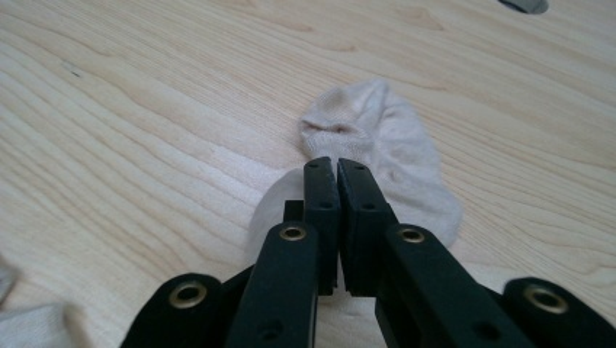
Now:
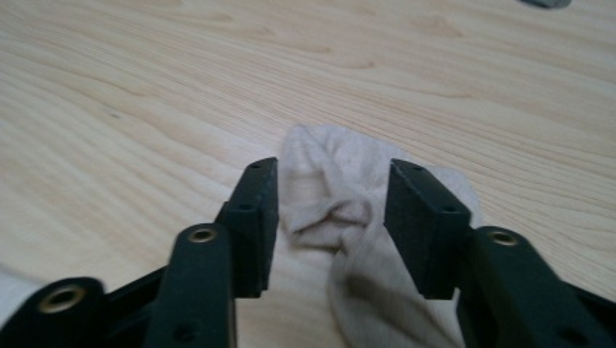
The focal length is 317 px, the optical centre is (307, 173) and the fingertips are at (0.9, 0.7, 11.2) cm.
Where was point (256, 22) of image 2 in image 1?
out of view
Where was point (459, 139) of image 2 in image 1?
[432, 130]
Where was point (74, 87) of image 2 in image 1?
[31, 39]
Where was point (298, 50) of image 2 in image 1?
[279, 26]
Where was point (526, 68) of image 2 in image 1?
[501, 68]
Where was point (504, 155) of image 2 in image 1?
[472, 149]
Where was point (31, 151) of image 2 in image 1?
out of view
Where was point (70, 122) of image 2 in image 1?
[24, 76]
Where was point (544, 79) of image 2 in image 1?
[516, 79]
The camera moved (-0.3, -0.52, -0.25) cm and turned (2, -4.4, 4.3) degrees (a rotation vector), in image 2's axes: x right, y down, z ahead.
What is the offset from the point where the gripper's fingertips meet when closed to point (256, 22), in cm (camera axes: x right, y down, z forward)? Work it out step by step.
Match in image 1: out of view, so can't triangulate
Depth ≈ 24.0 cm
Right of the camera ≈ -3.9 cm
Down from the camera ≈ -11.6 cm
From the fingertips = (right, down, depth) - fingertips = (-3.9, -11.6, 24.0) - (0.9, 0.7, 11.2) = (-4.8, -12.3, 12.8) cm
Is that point where the fingertips would close? no
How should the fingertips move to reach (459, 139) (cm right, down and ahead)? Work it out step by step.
Match in image 1: (432, 130)
Lens distortion: small
Without the rotation = (432, 130) rotated by (-2, 4.4, -4.3) degrees = (457, 130)
Parallax in y = 130 - 139 = -9 px, too small to triangulate
Depth ≈ 17.8 cm
Right of the camera = (x - centre x) × depth / focal length = (459 - 307) × 17.8 / 317 = 8.5 cm
Down from the camera = (y - centre y) × depth / focal length = (139 - 173) × 17.8 / 317 = -1.9 cm
From the fingertips = (right, down, depth) - fingertips = (8.5, -1.9, 17.8) - (0.9, 0.7, 11.2) = (7.6, -2.6, 6.6) cm
Is that point where the fingertips would close? no
